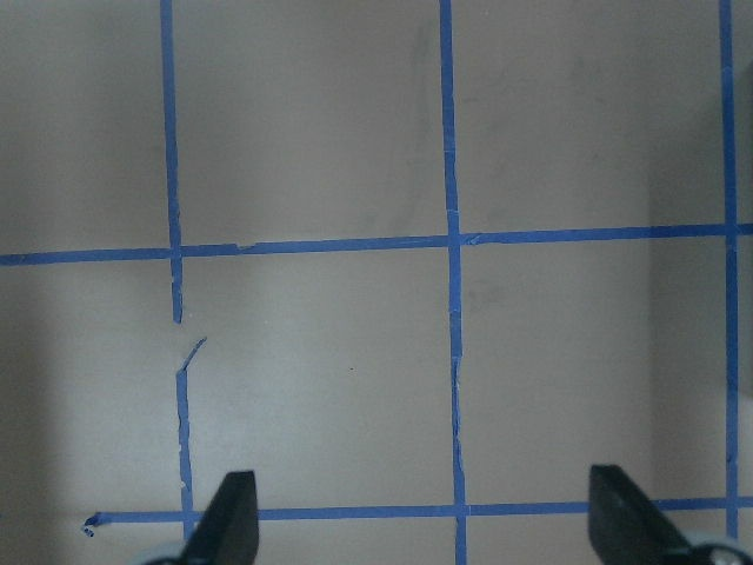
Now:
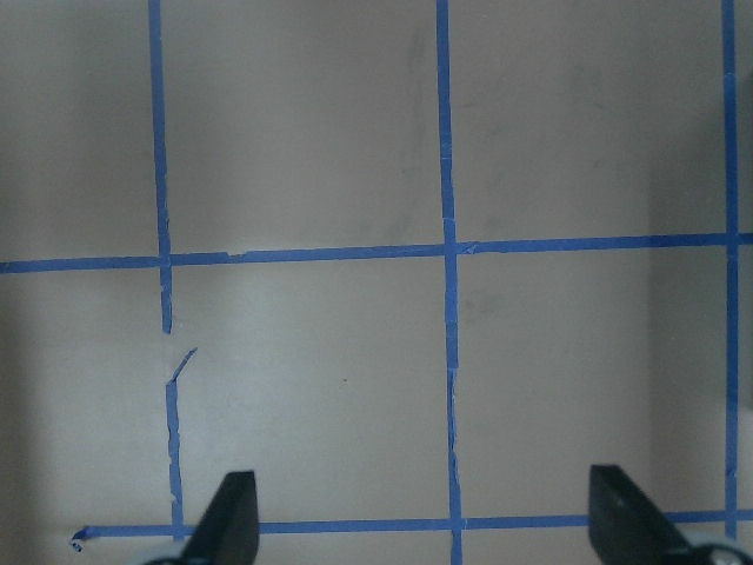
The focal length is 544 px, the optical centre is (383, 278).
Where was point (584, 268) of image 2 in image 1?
[585, 259]
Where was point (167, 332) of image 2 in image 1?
[178, 322]
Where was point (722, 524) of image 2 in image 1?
[724, 512]
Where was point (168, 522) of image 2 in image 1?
[178, 508]
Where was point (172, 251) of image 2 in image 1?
[183, 242]
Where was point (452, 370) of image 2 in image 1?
[456, 359]
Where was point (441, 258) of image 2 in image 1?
[445, 249]
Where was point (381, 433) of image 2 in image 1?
[387, 421]
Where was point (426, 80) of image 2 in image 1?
[430, 75]
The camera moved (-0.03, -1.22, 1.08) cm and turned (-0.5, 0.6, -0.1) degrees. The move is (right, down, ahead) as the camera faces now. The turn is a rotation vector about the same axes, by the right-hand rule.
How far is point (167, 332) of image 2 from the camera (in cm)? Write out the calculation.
In image 1: (178, 322)
Lens distortion: small
With the camera's turn undone = (178, 322) rotated by (0.5, -0.6, 0.1) degrees = (172, 317)
Parallax in y = 317 - 332 = -15 px
Pixels from centre = 317 - 278 = 39 px
Depth = (focal length × move down - pixels from centre × move ahead) / parallax = (544 × (-1.22) - 39 × 1.08) / (-15) = (-663.68 - 42.12) / (-15) = -705.8 / (-15) = 47.1 cm
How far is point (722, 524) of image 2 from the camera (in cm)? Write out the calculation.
In image 1: (724, 512)
Lens distortion: small
With the camera's turn undone = (724, 512) rotated by (0.5, -0.6, 0.1) degrees = (714, 505)
Parallax in y = 505 - 524 = -19 px
Pixels from centre = 505 - 278 = 227 px
Depth = (focal length × move down - pixels from centre × move ahead) / parallax = (544 × (-1.22) - 227 × 1.08) / (-19) = (-663.68 - 245.16) / (-19) = -908.84 / (-19) = 47.8 cm
